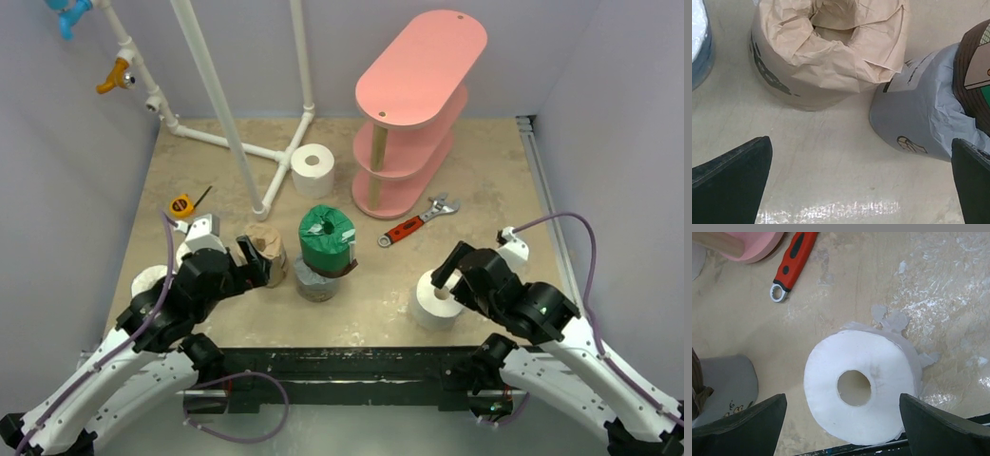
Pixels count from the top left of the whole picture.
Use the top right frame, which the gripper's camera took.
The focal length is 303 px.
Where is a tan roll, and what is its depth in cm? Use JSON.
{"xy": [828, 21], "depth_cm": 23.7}
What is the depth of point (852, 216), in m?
0.323
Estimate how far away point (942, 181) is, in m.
0.373
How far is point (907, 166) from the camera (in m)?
0.354
